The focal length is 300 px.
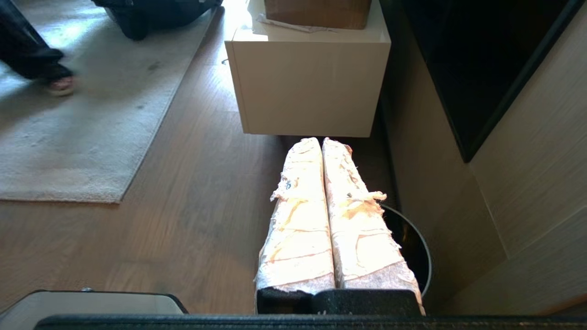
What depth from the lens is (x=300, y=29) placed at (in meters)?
0.704

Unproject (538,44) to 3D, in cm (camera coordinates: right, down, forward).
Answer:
(28.1, -14.0, 33.4)

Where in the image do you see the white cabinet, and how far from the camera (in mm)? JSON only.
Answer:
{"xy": [310, 84], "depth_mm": 762}

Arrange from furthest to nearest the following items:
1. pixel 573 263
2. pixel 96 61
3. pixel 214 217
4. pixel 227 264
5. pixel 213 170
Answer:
pixel 96 61 → pixel 213 170 → pixel 214 217 → pixel 227 264 → pixel 573 263

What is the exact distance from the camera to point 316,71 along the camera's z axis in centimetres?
73.1

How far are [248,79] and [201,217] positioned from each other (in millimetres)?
412

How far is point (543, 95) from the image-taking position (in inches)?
12.60

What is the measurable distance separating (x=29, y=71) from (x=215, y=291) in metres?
1.227

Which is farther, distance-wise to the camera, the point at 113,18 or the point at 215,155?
the point at 113,18

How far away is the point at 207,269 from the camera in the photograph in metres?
0.763

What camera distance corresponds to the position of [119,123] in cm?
111.5

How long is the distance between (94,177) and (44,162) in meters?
0.209

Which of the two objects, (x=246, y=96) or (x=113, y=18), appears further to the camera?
(x=113, y=18)

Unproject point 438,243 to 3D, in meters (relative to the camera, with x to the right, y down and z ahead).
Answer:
(0.276, 0.146, 0.558)

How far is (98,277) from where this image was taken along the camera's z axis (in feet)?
2.463

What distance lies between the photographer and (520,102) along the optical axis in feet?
1.173

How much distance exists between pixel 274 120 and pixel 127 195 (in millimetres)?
510

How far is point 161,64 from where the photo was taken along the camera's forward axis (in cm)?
136.6
